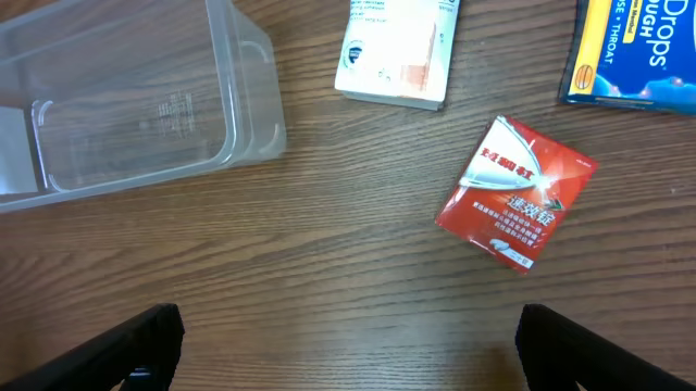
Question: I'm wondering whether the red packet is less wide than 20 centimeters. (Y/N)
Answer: Y

